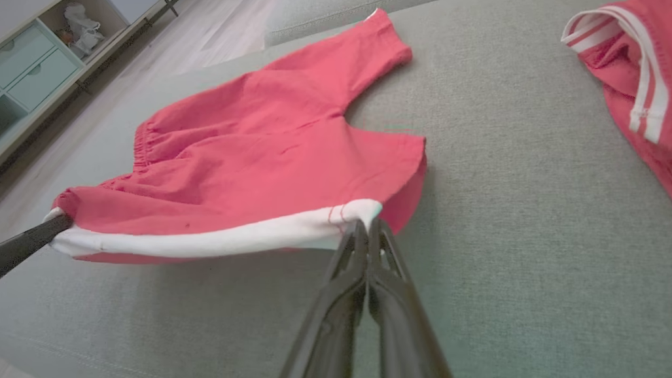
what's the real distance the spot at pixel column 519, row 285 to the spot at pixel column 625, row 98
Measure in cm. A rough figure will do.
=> I get 15 centimetres.
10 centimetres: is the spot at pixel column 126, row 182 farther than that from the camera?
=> Yep.
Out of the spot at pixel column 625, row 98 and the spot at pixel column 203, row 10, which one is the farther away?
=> The spot at pixel column 203, row 10 is more distant.
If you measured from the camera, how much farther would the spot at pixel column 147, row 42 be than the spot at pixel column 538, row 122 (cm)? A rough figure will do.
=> It's 232 centimetres farther away.
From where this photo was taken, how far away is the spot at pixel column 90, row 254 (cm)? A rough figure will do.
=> Its depth is about 23 centimetres.
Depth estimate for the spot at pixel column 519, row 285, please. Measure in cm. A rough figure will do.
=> Somewhere near 17 centimetres.
